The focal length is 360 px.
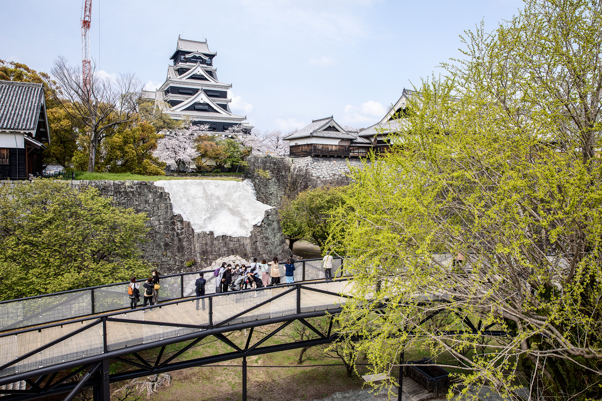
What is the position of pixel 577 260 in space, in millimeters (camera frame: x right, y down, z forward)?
(5846, 1262, 7617)

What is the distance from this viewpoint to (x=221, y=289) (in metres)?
12.4

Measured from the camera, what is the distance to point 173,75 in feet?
168

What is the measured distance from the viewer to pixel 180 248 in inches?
862

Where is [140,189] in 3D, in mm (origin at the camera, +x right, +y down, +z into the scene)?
(-9681, -653, 21703)

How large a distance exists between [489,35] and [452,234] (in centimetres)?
555

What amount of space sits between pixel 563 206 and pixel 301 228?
20.1 metres

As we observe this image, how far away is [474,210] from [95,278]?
1348 cm

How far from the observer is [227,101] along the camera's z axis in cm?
4744

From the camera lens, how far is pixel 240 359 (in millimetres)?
16078

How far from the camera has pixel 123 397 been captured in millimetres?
12688

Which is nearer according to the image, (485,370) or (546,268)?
(485,370)

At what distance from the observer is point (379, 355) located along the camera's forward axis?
27.6 feet

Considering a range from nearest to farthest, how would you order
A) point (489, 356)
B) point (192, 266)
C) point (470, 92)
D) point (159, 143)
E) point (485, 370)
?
point (485, 370) < point (470, 92) < point (489, 356) < point (192, 266) < point (159, 143)

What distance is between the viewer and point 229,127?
4428 centimetres

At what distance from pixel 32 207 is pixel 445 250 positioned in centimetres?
1576

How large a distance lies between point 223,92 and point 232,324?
141 ft

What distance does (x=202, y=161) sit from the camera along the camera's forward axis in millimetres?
32531

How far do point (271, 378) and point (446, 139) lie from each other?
1124cm

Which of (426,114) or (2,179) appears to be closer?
(426,114)

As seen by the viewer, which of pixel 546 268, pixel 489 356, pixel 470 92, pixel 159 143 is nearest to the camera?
pixel 546 268

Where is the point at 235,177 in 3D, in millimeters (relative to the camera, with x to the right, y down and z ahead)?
(-5409, -1918, 29594)

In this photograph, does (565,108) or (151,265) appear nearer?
(565,108)
